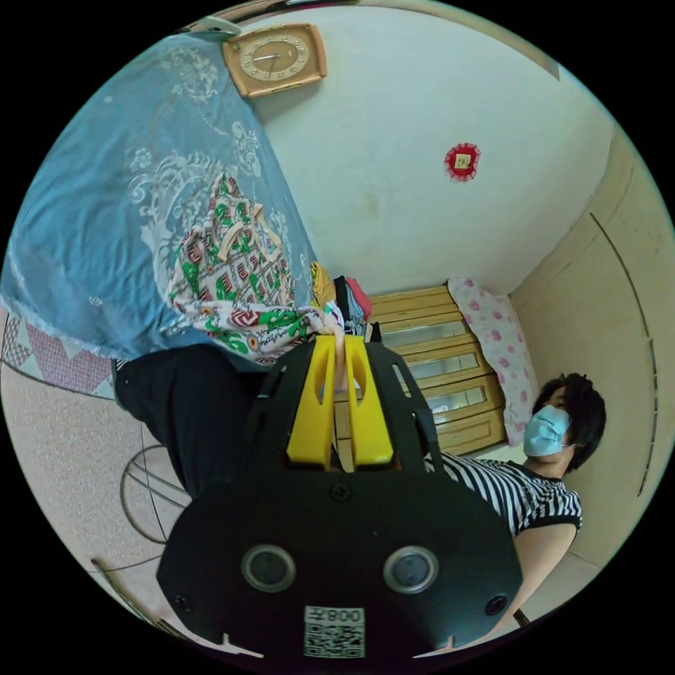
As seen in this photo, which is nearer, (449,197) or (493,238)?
(449,197)

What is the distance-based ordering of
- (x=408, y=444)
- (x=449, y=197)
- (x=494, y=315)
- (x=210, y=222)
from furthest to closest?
1. (x=494, y=315)
2. (x=449, y=197)
3. (x=210, y=222)
4. (x=408, y=444)

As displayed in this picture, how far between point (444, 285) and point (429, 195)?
4.595 feet

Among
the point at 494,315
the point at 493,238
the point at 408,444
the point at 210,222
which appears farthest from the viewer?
the point at 494,315

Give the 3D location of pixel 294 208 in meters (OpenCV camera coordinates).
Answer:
(-0.292, -0.867, 1.094)

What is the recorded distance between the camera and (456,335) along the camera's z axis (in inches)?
81.28

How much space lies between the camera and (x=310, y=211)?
48.15 inches

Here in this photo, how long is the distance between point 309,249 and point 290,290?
73.2cm

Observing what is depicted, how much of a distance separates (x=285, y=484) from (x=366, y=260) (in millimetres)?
1963

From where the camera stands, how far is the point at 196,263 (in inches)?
12.37

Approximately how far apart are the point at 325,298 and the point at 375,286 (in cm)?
98.7

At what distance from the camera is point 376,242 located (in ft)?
5.218

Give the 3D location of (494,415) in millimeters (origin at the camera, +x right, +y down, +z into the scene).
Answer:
(1737, 826, 1719)

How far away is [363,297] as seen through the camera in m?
1.798

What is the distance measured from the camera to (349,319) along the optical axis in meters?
1.734

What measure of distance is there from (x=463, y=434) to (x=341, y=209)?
239.6cm

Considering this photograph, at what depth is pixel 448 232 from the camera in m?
1.472

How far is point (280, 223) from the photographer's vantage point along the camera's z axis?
856 millimetres

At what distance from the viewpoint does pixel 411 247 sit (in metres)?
1.657

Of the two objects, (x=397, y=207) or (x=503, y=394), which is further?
(x=503, y=394)

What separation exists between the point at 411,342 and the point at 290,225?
1.740 m

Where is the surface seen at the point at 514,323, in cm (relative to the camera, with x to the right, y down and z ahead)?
(229.9, -24.2, 198.9)

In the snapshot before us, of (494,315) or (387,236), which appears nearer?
(387,236)
